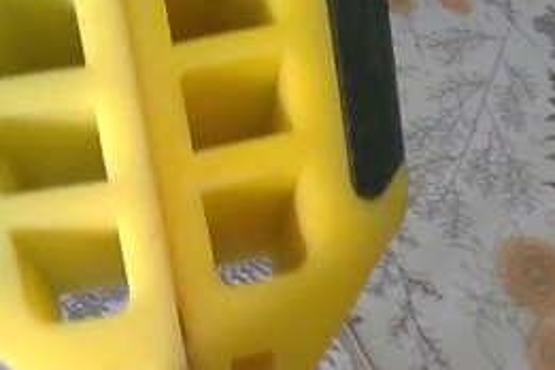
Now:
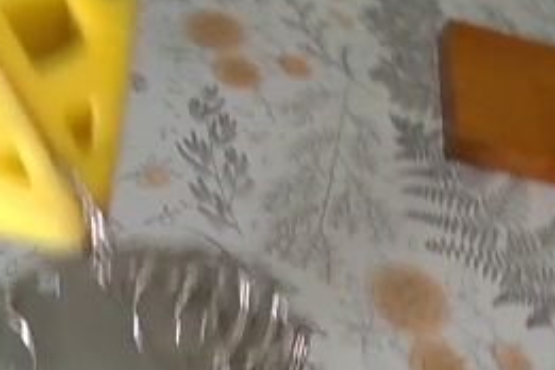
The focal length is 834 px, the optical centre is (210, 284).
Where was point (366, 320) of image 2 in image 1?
[487, 290]
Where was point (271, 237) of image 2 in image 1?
hidden
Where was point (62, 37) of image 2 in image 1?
moved
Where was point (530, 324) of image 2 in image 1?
out of view
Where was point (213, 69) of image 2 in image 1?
out of view
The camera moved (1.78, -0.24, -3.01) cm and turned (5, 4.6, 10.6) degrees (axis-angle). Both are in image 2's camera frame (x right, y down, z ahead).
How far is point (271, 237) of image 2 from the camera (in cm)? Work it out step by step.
Same point in image 1: hidden, so can't triangulate
Depth ~ 41.7 cm
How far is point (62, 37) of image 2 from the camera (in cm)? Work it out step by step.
Same point in image 1: it moved, so can't triangulate
Depth ~ 12.9 cm
